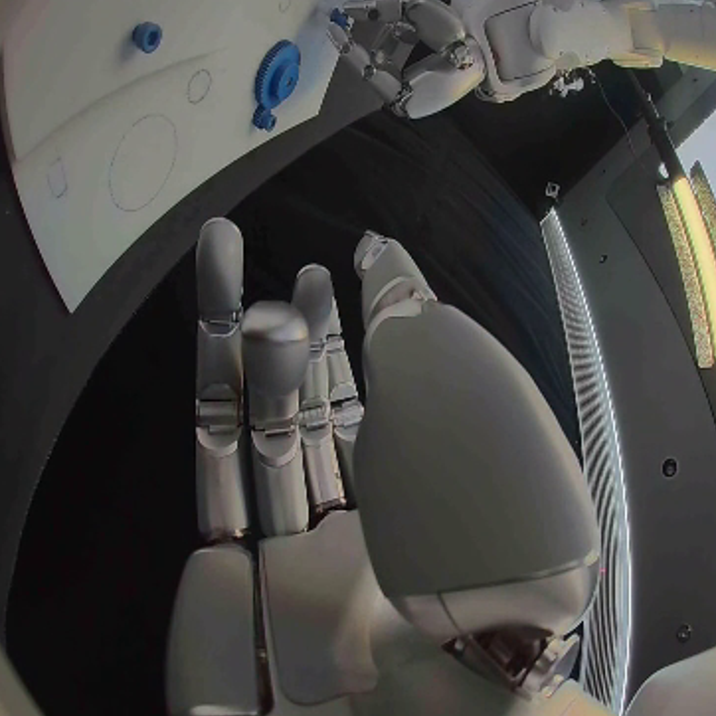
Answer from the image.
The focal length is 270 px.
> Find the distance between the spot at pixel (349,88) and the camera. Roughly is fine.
17 in
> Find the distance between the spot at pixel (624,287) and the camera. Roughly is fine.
53 in
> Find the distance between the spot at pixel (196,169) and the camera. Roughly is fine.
8 in
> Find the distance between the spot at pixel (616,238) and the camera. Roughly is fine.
59 in
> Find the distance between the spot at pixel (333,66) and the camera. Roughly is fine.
12 in
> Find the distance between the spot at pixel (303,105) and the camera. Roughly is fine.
12 in
